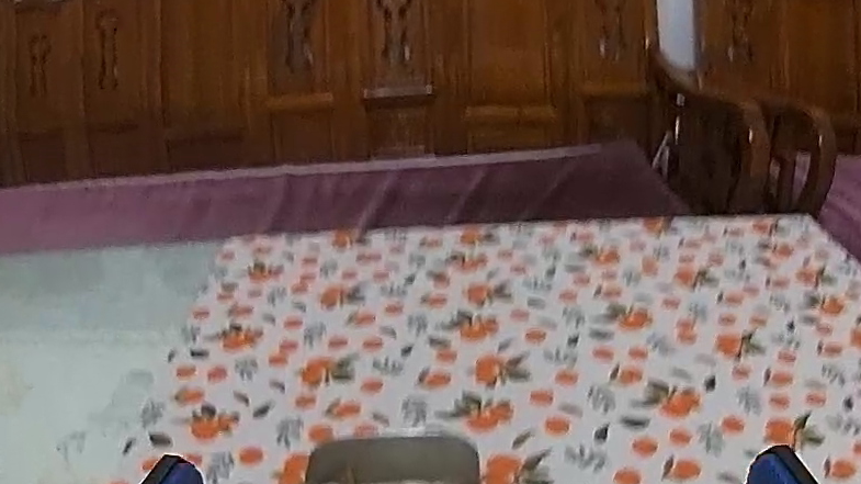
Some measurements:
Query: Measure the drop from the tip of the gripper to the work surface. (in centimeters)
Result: 30.2
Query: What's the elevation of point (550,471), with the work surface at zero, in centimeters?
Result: 0.0
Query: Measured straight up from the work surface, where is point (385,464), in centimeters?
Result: 2.7
